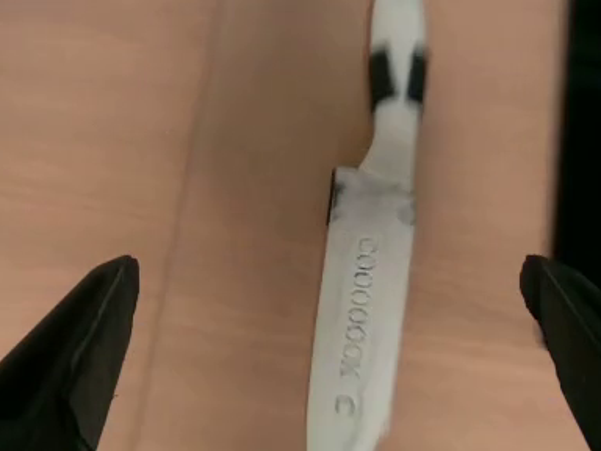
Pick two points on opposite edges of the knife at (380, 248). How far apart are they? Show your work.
Real size ~ 4.7 cm
Edges: (326, 242), (412, 252)
Apparent size = sqrt((412 - 326)**2 + (252 - 242)**2) = 87 px
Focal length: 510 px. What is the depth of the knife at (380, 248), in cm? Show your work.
Depth = focal length * real size / apparent size = 510 * 4.7 / 87 = 27.6 cm
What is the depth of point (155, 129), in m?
0.30
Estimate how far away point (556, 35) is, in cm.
31.0
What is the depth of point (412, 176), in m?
0.29
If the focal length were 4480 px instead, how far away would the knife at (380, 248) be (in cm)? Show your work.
Depth = focal length * real size / apparent size = 4480 * 4.7 / 87 = 242.0 cm
